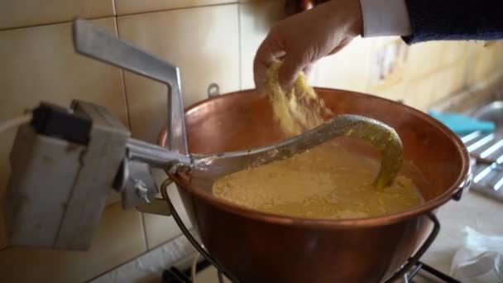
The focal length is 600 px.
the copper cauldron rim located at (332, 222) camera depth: 58.9 centimetres.
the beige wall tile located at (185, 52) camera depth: 83.8 centimetres.
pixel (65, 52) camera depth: 72.7 centimetres.
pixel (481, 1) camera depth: 68.5 centimetres.
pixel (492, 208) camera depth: 104.7 centimetres.
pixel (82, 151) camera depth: 53.9 centimetres.
